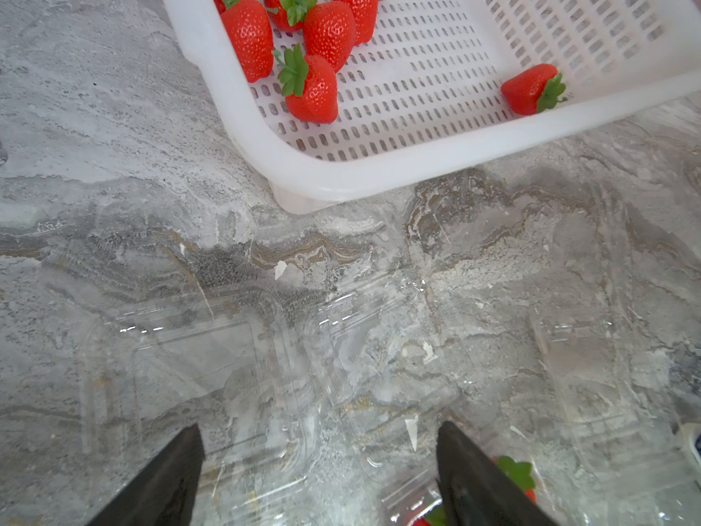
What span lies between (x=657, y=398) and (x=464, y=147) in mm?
296

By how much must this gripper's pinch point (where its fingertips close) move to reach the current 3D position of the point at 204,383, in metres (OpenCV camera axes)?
(-0.073, 0.012, 0.065)

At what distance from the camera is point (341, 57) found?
21.5 centimetres

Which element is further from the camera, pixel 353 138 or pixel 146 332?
pixel 353 138

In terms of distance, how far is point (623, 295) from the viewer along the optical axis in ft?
0.978

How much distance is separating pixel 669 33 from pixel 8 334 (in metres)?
0.451

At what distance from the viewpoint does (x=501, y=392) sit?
22.5 cm

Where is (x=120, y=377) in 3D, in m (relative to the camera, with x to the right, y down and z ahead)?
(-0.124, 0.058, 0.145)

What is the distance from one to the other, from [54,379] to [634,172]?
53.0 cm

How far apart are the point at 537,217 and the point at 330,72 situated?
0.718 feet

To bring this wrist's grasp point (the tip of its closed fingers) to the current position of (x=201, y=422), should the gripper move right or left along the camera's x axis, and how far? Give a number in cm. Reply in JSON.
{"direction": "left", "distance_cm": 7.2}

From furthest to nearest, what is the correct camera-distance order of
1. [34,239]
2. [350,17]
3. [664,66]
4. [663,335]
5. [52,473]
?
[663,335], [664,66], [350,17], [34,239], [52,473]

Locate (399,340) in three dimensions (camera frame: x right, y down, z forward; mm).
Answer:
(32, 51, 208)

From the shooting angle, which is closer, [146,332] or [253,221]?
[146,332]

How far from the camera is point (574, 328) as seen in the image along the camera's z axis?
0.266 meters

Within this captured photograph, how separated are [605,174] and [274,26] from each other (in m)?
0.352

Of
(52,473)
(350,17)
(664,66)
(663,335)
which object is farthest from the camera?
(663,335)

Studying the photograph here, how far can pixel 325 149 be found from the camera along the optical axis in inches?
8.59

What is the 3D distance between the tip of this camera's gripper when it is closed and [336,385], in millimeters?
93

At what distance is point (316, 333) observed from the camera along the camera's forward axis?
18.9 centimetres

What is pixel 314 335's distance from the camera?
0.188 m

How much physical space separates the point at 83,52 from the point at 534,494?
16.29 inches

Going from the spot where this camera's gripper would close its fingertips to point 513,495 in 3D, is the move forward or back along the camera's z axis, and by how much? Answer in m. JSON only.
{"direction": "back", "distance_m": 0.026}

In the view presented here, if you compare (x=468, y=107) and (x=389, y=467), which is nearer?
(x=389, y=467)

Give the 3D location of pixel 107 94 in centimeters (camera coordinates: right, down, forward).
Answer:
(-16.2, -10.6, 18.1)

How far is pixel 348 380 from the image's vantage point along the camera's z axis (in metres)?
0.188

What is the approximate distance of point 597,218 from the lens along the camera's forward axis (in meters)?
0.316
